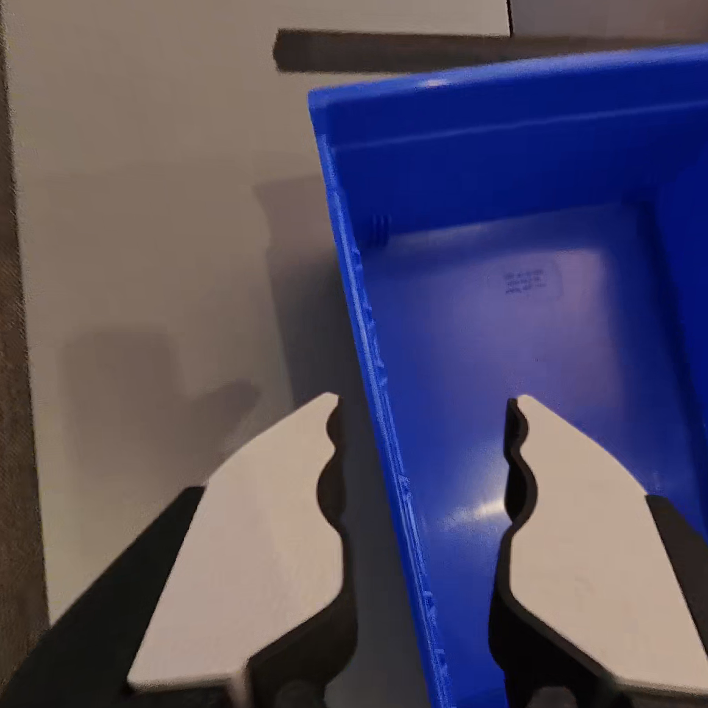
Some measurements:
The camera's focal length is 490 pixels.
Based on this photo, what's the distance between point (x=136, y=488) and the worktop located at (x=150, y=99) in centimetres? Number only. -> 20.4
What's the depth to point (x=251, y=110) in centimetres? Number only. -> 30.4
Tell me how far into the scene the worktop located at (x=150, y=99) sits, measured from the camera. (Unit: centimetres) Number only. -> 30.5
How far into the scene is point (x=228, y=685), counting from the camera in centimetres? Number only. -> 5.8
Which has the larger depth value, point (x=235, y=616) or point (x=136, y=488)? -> point (x=136, y=488)
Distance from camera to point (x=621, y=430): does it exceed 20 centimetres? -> Yes
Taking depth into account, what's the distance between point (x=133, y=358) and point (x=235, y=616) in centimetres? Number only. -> 23.1
